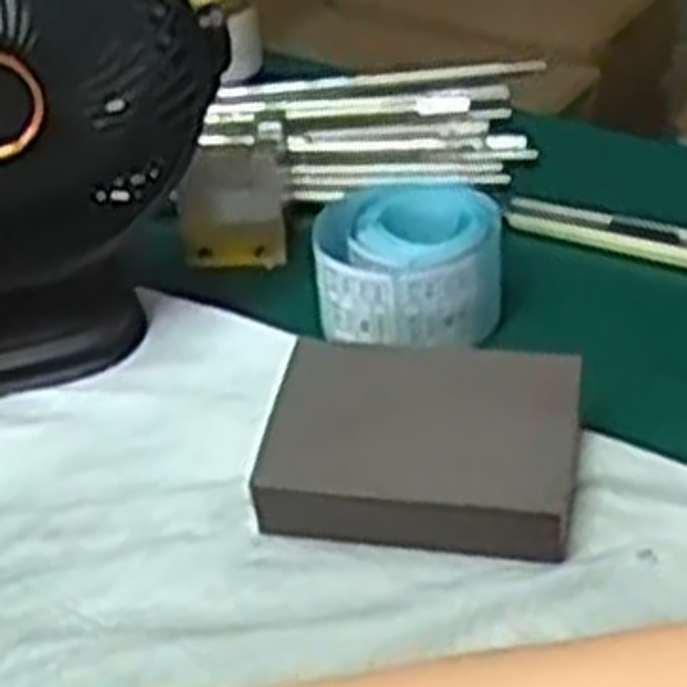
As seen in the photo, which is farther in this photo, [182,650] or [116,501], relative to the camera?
[116,501]

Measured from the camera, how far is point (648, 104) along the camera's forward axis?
153.8cm

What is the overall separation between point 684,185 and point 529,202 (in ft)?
0.210

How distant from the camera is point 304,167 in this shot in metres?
0.645

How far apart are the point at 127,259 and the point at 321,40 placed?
1104 millimetres

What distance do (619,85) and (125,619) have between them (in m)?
1.179

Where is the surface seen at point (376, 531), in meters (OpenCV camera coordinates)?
(0.010, 0.059, 0.455)

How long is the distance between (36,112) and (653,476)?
230 mm

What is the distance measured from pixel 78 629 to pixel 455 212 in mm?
215

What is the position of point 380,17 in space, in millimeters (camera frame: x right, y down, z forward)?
(39, -349, 1604)

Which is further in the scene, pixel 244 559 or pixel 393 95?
pixel 393 95

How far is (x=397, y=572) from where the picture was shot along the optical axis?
0.447 meters

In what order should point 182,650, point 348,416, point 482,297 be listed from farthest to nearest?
point 482,297 → point 348,416 → point 182,650

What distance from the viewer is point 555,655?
31.0cm

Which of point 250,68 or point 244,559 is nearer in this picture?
point 244,559

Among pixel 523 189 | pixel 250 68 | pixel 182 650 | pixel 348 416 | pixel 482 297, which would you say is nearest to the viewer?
pixel 182 650

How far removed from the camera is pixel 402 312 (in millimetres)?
527

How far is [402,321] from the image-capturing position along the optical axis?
1.740 ft

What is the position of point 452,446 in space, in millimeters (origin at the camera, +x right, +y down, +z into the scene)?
(34, 33, 463)

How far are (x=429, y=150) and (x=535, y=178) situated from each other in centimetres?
5.0

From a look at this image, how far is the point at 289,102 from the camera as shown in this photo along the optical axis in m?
0.693

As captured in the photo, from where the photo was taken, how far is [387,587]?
441mm

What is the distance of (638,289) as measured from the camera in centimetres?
60.0
